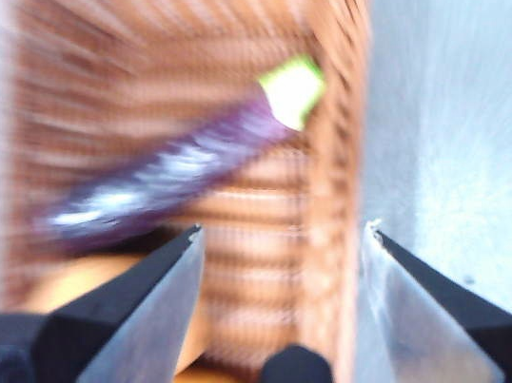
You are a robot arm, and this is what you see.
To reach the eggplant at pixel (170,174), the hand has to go left.
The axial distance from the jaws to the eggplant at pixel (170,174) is 0.079 metres.
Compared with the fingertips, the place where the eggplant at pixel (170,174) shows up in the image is higher.
